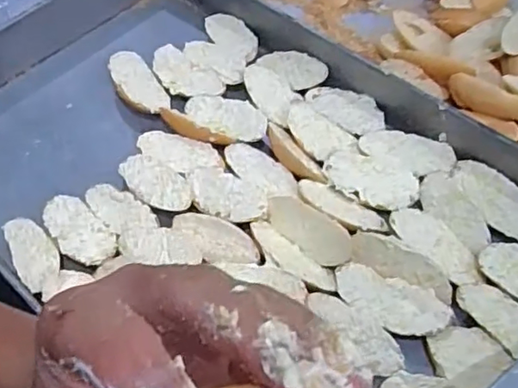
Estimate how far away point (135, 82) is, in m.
0.589
